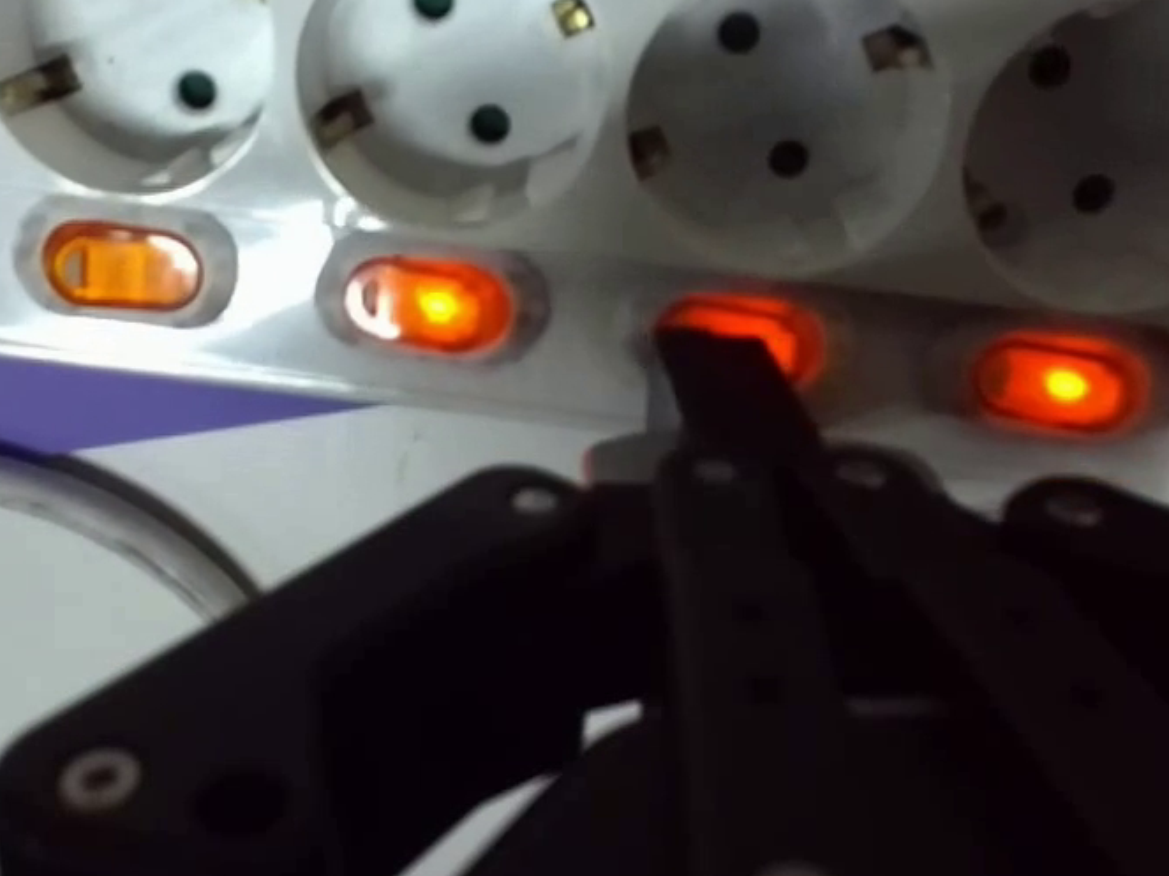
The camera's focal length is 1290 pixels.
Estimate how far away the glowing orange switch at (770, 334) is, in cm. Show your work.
Actual span ≈ 2.0 cm
Endpoints: (687, 296), (825, 360)
Span in pixels = √((825 - 687)² + (360 - 296)²) = 152 px
Depth = focal length × actual span / span in pixels = 1290 × 2.0 / 152 = 17.0 cm
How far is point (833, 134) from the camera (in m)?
0.177
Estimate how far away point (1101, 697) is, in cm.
8.9
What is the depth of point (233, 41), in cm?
17.9
